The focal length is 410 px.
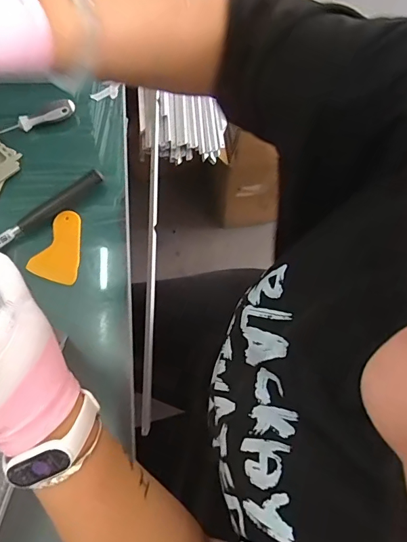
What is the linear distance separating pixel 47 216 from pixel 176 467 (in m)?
0.47

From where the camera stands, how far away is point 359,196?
282mm

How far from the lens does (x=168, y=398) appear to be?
742 millimetres

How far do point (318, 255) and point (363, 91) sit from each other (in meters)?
0.12

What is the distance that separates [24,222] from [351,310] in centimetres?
43.7

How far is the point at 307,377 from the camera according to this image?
12.44 inches

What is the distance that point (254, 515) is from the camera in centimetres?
29.2

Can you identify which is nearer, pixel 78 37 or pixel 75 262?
pixel 78 37

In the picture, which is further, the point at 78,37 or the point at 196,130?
the point at 196,130

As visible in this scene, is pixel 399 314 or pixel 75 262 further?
pixel 75 262

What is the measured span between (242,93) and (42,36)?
164mm

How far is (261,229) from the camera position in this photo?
4.495 feet

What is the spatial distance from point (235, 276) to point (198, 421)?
26.1 centimetres

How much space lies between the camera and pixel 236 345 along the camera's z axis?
0.35 metres

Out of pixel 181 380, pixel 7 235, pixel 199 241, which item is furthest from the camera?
pixel 199 241

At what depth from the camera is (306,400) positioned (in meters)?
0.31

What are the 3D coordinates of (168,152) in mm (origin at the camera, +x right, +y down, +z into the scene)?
(-72, -242, 815)

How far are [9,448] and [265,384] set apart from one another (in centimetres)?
19.0

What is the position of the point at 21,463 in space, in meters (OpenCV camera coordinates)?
(-0.120, 0.125, 0.273)

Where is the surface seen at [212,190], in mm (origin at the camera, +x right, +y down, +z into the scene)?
(34, -318, 1586)

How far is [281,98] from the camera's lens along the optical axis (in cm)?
31.9

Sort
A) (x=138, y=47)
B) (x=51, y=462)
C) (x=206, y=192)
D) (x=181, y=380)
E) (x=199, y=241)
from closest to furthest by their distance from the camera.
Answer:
(x=51, y=462) < (x=138, y=47) < (x=181, y=380) < (x=199, y=241) < (x=206, y=192)

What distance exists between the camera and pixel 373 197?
0.911ft
